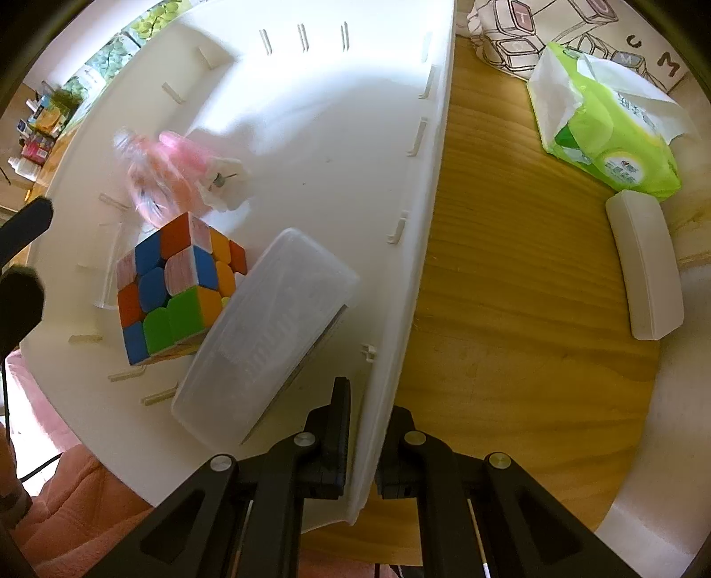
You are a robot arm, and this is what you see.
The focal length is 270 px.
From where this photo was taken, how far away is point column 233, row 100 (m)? 0.152m
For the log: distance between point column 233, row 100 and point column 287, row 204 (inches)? 5.1in
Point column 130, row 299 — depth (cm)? 9.1cm
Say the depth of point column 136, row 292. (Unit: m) 0.091m
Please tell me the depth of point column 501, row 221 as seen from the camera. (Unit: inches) 5.3in
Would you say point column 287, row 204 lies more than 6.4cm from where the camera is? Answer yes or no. yes
